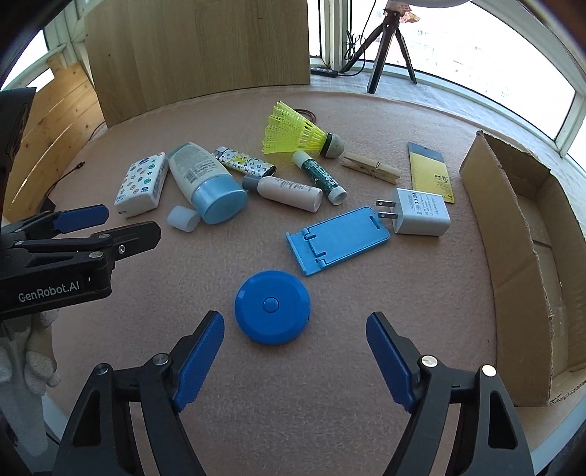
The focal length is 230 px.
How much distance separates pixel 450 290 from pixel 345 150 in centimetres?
17.9

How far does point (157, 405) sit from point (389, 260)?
169 mm

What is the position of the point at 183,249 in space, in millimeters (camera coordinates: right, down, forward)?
(-97, -4, 182)

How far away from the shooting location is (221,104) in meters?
0.320

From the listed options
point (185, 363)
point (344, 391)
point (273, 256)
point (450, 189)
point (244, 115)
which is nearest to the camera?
point (185, 363)

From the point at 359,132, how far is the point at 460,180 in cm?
13.8

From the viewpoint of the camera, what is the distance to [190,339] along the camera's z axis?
0.082 m

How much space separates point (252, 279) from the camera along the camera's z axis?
0.151 m

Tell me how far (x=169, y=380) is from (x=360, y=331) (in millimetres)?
120

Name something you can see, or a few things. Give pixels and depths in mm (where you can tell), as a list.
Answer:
- round blue tape measure (272,307): 141 mm
- table (339,342): 140 mm
- open cardboard box (527,256)

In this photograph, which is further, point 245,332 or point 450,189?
point 450,189

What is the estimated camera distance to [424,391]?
2.14 inches

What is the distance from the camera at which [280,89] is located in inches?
13.09

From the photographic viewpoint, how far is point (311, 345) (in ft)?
0.461

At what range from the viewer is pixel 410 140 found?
0.237 meters

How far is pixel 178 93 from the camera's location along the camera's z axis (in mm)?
348

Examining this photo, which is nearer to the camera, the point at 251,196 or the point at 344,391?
the point at 344,391

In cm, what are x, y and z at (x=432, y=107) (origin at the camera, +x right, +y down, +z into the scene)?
(25.1, -26.6, 28.7)
